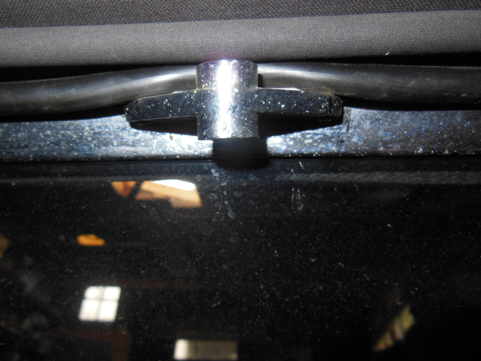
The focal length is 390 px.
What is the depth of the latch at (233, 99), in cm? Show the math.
Opposite edges: (125, 107), (341, 107)
Actual span ≈ 6.8 cm
Apparent span = 341 − 125 = 216 px
Depth = focal length × actual span ÷ apparent span = 390 × 6.8 ÷ 216 = 12.3 cm
